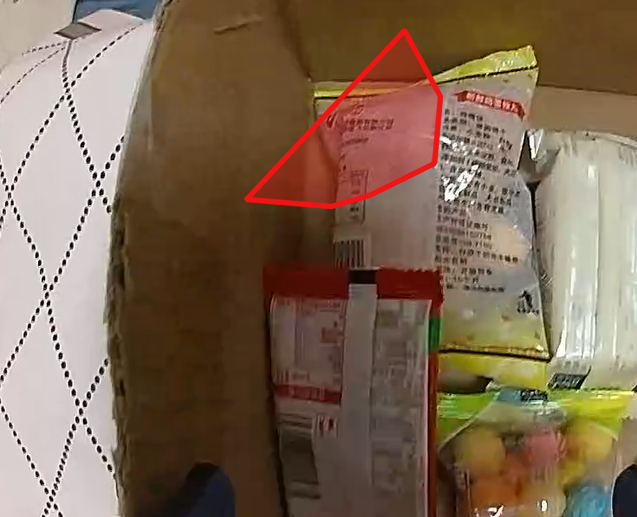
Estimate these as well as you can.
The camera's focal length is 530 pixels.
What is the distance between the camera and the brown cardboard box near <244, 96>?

15.6 cm

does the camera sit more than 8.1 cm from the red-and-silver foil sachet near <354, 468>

Yep

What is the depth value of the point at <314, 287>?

16.5 cm

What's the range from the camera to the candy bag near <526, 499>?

14.9 cm

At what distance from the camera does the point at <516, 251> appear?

16.2 cm

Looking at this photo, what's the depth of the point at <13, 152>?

25.6 cm

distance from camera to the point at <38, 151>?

25.0 cm

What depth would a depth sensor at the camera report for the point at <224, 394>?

14.4 cm

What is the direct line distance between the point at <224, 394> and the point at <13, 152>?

20.6 cm

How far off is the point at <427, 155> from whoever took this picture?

16.1 cm

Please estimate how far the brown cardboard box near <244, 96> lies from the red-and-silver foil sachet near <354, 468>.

11.8 cm

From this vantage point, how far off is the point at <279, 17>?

16.8 cm

